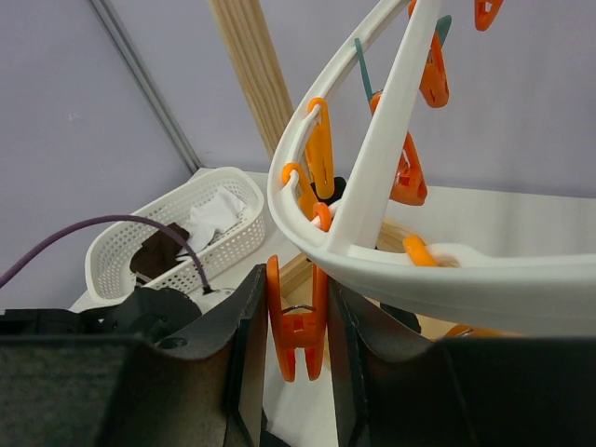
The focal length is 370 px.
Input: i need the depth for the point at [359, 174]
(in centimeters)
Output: The depth is 11.8 centimeters.
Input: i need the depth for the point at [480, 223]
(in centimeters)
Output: The depth is 61.5 centimeters.
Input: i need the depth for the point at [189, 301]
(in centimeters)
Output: The depth is 36.1 centimeters.
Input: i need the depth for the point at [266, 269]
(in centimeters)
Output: The depth is 13.2 centimeters.
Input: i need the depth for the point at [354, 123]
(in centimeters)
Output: The depth is 70.9 centimeters.
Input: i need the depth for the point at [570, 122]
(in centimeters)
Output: The depth is 52.1 centimeters.
